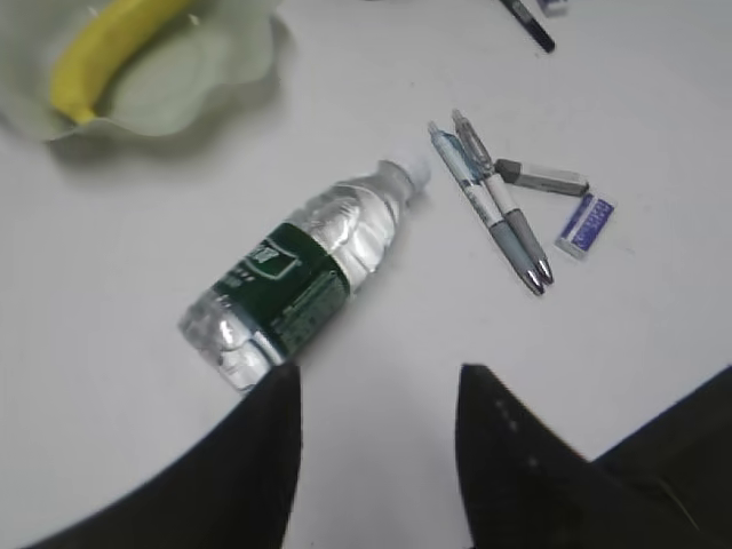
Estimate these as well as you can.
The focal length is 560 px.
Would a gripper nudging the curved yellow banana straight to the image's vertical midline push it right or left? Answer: right
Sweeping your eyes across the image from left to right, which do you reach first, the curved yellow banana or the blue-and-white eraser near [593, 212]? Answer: the curved yellow banana
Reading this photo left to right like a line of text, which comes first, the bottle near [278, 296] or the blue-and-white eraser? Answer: the bottle
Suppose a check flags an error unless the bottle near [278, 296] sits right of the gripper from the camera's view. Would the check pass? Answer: no
